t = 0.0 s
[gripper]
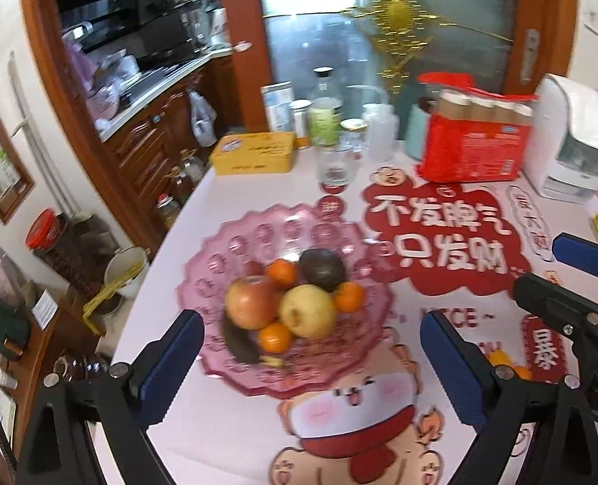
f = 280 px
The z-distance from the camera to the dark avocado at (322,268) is 0.35 m.
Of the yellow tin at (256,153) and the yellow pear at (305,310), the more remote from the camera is the yellow tin.
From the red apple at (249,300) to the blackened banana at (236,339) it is 0.05 m.
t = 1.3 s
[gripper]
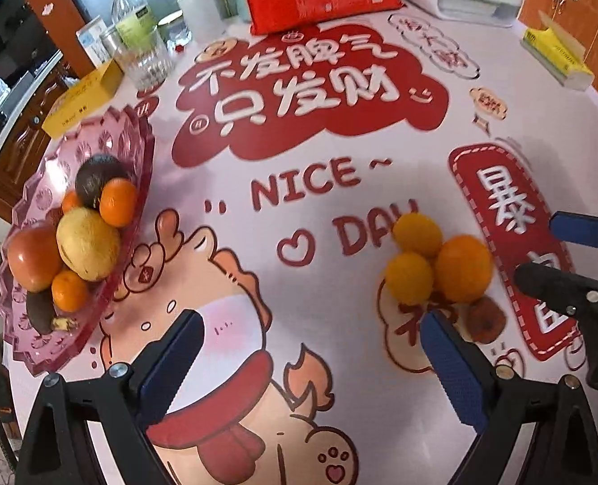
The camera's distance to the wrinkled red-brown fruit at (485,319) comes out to 0.14 m.
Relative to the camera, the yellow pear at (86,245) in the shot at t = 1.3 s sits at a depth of 0.17 m.
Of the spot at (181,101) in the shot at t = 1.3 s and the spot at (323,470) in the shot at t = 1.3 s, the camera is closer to the spot at (323,470) in the shot at t = 1.3 s.
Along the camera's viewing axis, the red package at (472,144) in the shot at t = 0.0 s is 0.44 m out.
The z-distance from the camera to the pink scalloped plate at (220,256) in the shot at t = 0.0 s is 0.40 m.
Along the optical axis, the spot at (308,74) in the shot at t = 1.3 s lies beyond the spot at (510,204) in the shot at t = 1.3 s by 0.09 m.
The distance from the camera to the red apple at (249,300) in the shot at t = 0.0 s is 0.30 m.
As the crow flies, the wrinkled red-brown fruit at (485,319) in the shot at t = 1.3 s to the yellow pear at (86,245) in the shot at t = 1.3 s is 0.29 m.
